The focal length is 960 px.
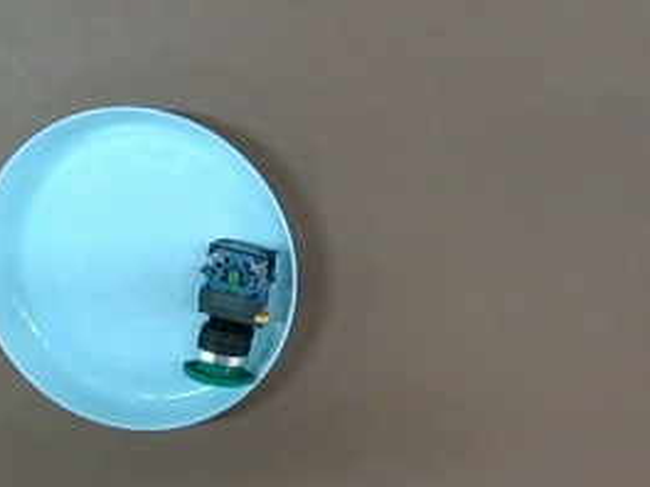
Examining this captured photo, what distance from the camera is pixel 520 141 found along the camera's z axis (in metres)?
0.517

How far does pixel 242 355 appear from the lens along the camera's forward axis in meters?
0.541

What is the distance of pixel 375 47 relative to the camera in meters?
0.526

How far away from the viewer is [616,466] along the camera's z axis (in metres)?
0.533

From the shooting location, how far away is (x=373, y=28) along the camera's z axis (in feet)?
1.721

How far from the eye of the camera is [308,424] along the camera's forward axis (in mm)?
570

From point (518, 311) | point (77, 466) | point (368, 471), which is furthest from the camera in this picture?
point (77, 466)

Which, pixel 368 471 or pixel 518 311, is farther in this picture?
pixel 368 471

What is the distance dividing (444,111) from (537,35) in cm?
6.5

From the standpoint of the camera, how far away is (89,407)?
58.1 centimetres

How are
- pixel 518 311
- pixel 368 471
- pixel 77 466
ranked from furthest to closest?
pixel 77 466
pixel 368 471
pixel 518 311

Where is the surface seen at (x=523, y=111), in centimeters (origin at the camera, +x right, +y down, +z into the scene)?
(10.9, -7.2, 51.4)

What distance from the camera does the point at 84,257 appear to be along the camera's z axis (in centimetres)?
58.0

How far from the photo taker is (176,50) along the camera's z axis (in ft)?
1.807

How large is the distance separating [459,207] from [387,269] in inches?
2.13

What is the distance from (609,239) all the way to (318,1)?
8.12 inches

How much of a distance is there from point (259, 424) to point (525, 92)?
0.815 feet

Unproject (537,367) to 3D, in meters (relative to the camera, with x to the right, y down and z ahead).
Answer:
(0.122, 0.071, 0.534)

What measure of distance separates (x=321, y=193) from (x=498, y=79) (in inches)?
4.63

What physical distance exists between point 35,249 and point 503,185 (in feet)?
0.900

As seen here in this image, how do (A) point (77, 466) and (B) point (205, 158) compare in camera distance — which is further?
(A) point (77, 466)

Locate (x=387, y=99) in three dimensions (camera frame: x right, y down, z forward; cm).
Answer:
(3.6, -7.9, 52.9)
